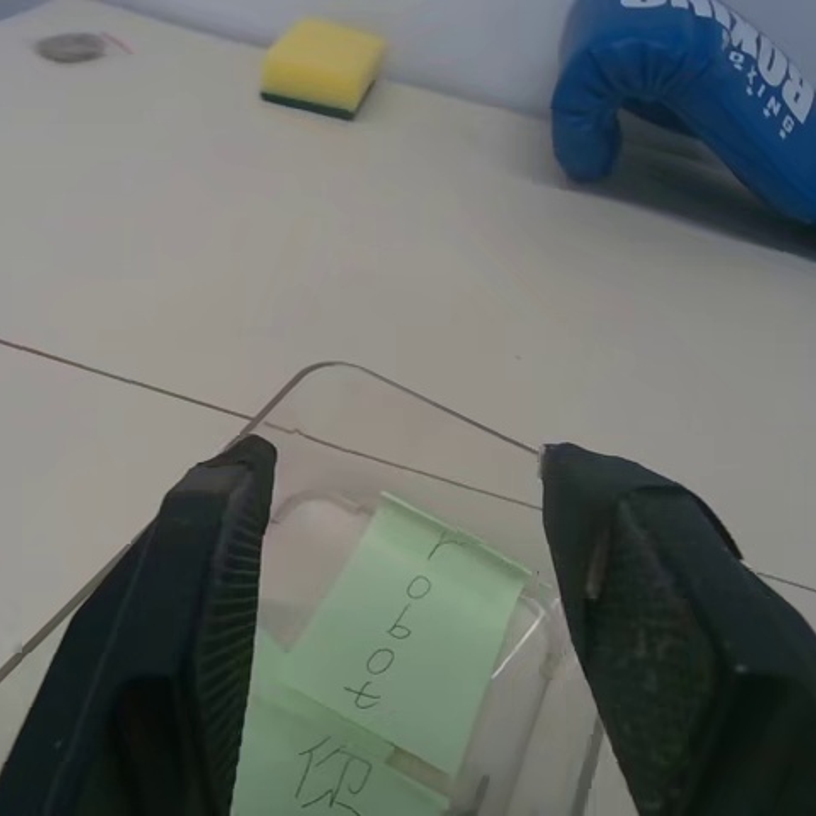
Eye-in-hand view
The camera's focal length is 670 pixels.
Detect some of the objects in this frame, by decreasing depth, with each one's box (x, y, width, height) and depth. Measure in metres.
1. gray round object: [36, 32, 69, 31], 0.501 m
2. yellow sponge: [262, 19, 124, 100], 0.473 m
3. green sticky note: [282, 496, 245, 279], 0.185 m

